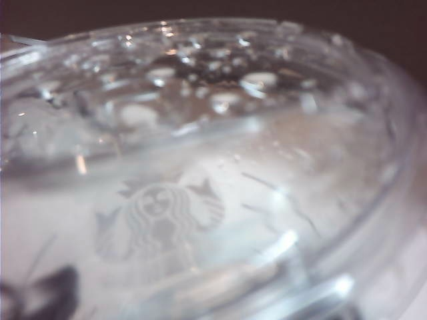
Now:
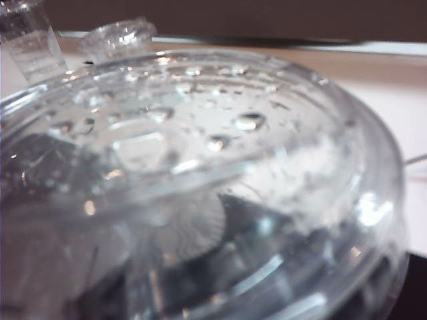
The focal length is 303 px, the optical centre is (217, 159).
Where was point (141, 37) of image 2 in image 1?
out of view
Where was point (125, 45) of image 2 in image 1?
out of view
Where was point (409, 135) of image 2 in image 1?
out of view
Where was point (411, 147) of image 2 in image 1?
out of view
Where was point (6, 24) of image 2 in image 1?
out of view
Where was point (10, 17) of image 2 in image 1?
out of view
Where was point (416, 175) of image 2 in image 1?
out of view
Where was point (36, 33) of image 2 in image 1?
out of view
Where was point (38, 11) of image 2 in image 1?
out of view
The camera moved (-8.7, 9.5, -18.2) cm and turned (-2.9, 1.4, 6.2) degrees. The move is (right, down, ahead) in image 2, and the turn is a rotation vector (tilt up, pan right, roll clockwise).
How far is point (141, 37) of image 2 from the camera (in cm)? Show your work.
In image 1: out of view, so can't triangulate
Estimated depth ≈ 35.5 cm
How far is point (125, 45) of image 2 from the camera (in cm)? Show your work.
In image 1: out of view, so can't triangulate
Estimated depth ≈ 34.5 cm
